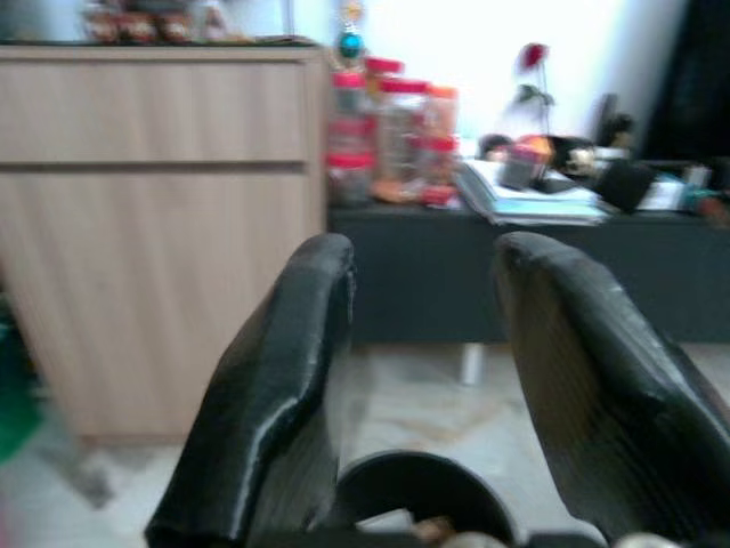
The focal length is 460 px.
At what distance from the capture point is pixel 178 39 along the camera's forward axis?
0.732 meters

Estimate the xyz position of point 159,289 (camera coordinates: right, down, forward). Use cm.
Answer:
(-38.5, 4.6, 86.3)

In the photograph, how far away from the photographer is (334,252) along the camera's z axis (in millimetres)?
83

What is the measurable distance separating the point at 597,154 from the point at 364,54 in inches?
26.56

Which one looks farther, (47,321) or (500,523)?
(47,321)

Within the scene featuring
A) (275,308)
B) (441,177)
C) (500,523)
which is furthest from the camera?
(441,177)

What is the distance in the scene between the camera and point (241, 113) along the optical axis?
0.720 metres

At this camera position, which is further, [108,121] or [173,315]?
[173,315]

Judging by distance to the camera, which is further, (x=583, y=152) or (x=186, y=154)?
(x=583, y=152)

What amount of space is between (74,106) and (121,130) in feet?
0.235

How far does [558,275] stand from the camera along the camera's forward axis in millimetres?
72

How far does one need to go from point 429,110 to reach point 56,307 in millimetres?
839

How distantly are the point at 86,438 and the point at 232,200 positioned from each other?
2.220 feet

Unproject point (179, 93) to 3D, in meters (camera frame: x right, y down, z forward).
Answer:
(-0.283, -0.261, 0.705)

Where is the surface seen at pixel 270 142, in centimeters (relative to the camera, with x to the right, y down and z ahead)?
(-15.1, -19.6, 74.3)

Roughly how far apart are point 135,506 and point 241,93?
2.819 feet

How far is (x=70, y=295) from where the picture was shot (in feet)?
2.840

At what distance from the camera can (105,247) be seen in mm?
825

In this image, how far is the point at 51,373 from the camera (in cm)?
94.1

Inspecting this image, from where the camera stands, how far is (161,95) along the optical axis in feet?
2.314

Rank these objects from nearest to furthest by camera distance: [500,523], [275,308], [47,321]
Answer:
[275,308] < [500,523] < [47,321]

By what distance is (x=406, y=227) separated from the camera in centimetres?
97.1

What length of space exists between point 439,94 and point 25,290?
0.934m
